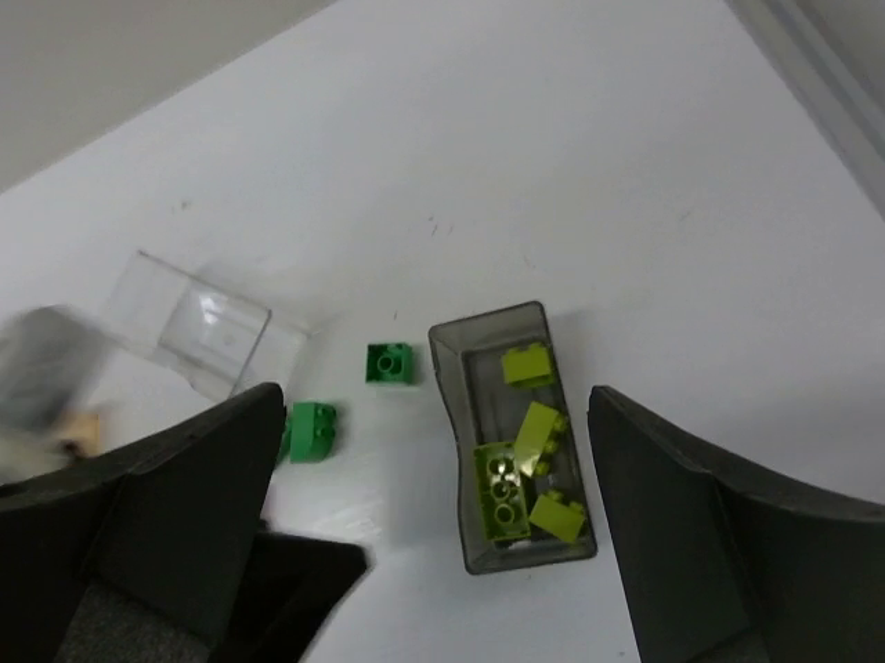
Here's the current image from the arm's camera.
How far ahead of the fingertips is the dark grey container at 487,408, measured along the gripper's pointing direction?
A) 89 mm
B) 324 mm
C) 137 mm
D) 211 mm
C
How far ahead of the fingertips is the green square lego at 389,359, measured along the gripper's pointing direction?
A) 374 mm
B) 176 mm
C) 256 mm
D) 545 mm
B
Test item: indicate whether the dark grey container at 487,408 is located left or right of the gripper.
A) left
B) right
B
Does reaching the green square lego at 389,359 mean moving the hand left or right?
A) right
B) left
B
